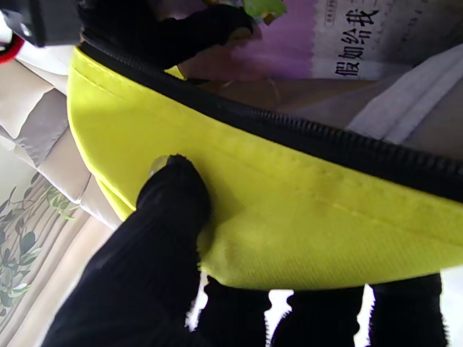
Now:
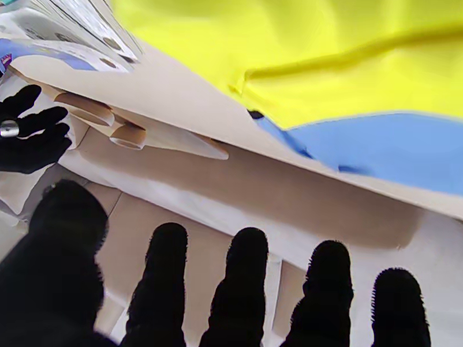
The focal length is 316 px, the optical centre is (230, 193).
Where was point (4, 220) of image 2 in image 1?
[1, 143]
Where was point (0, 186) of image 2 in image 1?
out of view
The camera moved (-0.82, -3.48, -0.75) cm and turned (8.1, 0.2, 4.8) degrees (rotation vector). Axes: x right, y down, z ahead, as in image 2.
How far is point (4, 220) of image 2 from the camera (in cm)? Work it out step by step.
Same point in image 1: (1, 143)
Lens distortion: small
Without the rotation = (1, 143) rotated by (-8.1, -0.2, -4.8) degrees = (0, 207)
Disparity in y = 207 - 220 = -13 px
Pixels from centre = 207 - 193 = 14 px
Depth = (focal length * move down - pixels from centre * move ahead) / disparity = (316 * (-3.48) - 14 * (-0.75)) / (-13) = (-1099.68 - (-10.5)) / (-13) = -1089.18 / (-13) = 83.8 cm
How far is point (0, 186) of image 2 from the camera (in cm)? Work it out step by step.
Same point in image 1: out of view, so can't triangulate
Estimated depth ~ 86.0 cm
